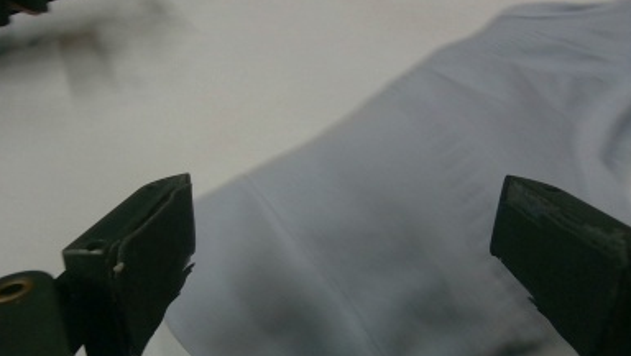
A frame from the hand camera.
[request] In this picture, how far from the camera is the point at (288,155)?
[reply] about 228 millimetres
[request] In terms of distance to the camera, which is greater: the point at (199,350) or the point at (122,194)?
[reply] the point at (122,194)
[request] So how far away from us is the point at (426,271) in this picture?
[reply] about 166 millimetres
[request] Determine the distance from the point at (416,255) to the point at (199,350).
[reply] about 109 millimetres
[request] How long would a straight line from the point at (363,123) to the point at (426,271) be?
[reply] about 100 millimetres
